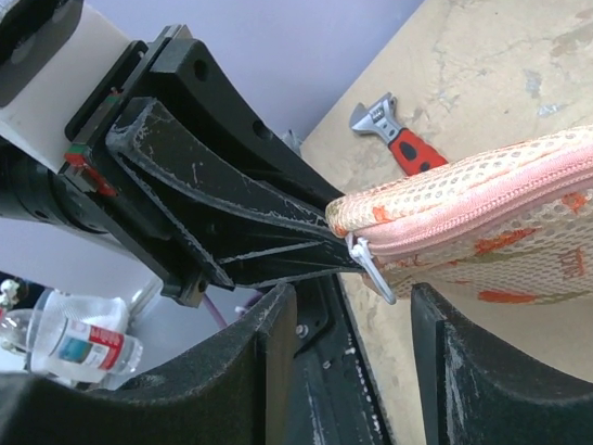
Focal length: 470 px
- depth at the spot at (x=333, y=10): 649 millimeters
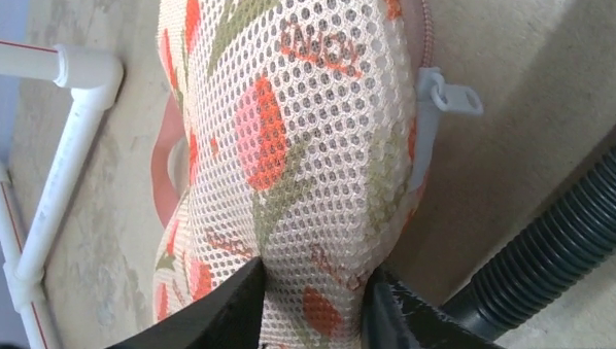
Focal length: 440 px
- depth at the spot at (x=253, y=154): 125 millimeters
